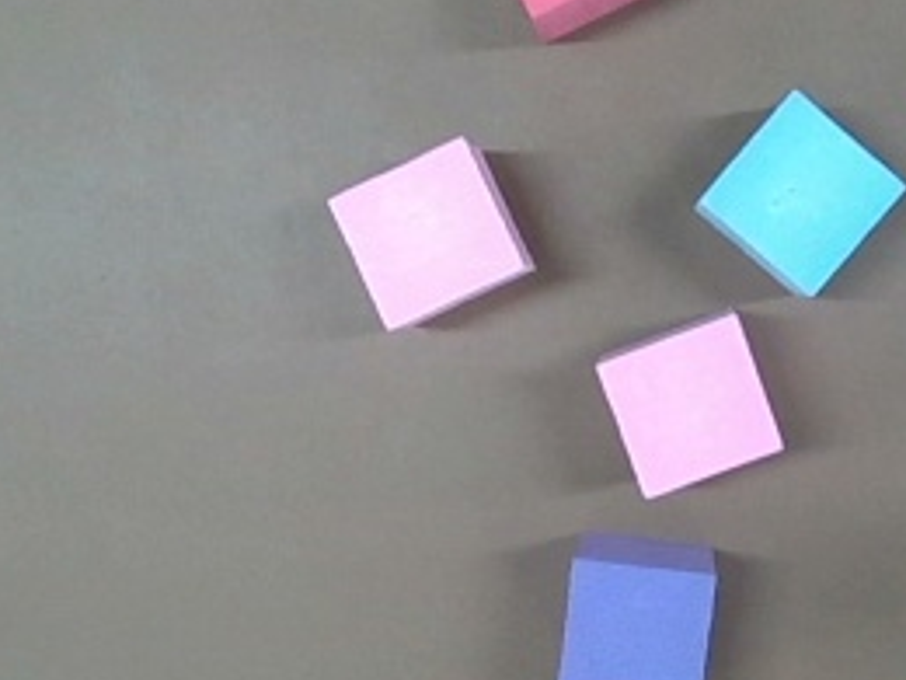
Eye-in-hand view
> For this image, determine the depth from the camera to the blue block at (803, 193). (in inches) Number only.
21.6
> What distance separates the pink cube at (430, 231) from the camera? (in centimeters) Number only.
55.8
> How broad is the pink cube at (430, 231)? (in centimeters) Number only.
6.5
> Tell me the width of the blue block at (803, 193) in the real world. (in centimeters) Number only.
6.1
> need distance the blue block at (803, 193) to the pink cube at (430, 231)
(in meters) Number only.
0.153
